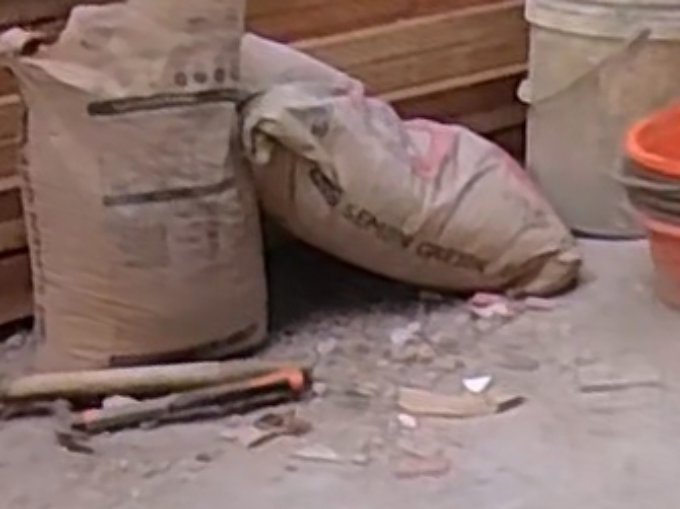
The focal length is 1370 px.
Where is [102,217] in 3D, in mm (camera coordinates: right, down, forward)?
(-327, -51, 1866)

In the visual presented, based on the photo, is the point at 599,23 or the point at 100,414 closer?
the point at 100,414

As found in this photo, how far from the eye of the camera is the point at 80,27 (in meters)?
1.918

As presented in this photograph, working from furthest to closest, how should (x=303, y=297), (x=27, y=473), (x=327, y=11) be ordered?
(x=327, y=11) → (x=303, y=297) → (x=27, y=473)

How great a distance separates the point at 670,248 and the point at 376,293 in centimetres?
45.7

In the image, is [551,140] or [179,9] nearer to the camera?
[179,9]

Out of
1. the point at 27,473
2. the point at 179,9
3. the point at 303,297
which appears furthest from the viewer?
the point at 303,297

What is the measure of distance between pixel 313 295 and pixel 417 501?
26.69 inches

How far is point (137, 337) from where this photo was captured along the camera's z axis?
6.384 ft

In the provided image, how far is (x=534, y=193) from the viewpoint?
7.162ft

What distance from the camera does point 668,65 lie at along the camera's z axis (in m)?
2.212

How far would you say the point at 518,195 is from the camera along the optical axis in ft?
7.128

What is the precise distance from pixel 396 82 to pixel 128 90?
2.429 feet

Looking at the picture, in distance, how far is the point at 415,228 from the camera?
2.031m

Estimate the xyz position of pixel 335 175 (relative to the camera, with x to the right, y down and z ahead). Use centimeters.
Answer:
(-0.7, -11.4, 197.7)

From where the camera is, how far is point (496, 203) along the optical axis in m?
2.131

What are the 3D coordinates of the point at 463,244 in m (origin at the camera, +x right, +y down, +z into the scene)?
(0.185, -0.015, 2.076)

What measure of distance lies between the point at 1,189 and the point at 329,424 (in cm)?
70.1

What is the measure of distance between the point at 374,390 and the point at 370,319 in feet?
0.887

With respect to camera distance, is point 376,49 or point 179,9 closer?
point 179,9

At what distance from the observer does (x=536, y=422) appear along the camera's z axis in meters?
1.739

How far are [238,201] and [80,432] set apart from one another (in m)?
0.396

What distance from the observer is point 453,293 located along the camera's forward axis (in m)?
2.167
